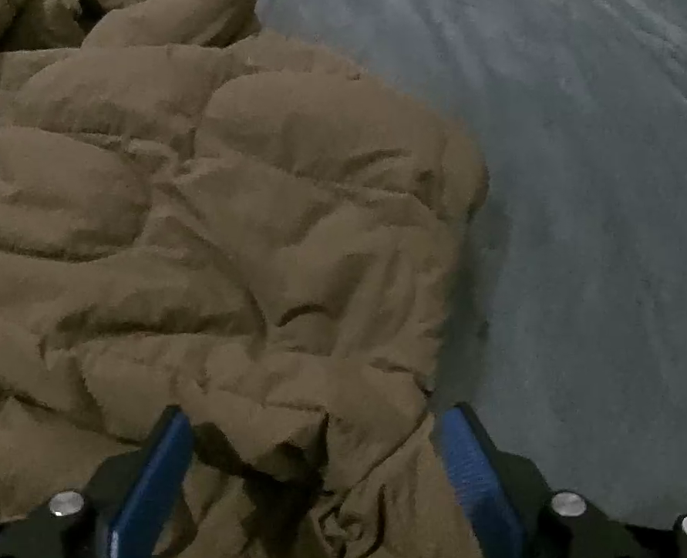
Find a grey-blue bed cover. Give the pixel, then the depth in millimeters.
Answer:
[622,163], 321 millimeters

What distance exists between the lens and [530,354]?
0.218 meters

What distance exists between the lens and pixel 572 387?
0.696 ft

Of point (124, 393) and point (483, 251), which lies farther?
point (483, 251)

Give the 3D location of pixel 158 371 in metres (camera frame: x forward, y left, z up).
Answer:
(0.142, 0.059, -0.029)

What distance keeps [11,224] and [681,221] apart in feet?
1.381

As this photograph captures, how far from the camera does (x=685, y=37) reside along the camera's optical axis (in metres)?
0.556

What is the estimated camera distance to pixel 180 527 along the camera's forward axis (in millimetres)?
128

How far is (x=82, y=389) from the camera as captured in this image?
13.7cm

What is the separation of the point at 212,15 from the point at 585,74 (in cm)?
34.3

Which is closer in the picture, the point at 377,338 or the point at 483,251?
the point at 377,338

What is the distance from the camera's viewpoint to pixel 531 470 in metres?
0.086

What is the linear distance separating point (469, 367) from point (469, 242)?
71 mm

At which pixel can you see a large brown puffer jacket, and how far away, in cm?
(129, 209), 16.7 cm

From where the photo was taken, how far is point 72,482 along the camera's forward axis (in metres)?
0.124

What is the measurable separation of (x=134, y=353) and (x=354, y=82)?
158 millimetres

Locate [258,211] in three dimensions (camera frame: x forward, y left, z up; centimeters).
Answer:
(17.5, 3.2, 2.5)

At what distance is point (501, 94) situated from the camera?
0.333m
